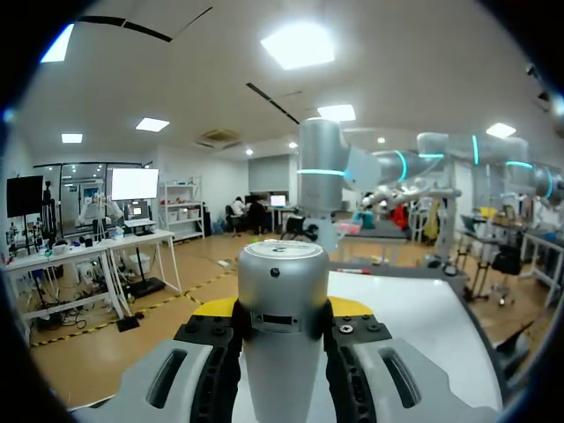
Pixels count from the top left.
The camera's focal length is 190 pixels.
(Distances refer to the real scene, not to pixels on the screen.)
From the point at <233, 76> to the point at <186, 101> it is 0.98 m.
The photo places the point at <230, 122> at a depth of 3.24 m.
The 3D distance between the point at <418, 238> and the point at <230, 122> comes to 5.21 m.
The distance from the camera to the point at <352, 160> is 0.38 m.
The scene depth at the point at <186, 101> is 2.19 m.
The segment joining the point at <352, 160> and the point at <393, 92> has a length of 2.73 m.
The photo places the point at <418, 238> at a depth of 3.98 m.
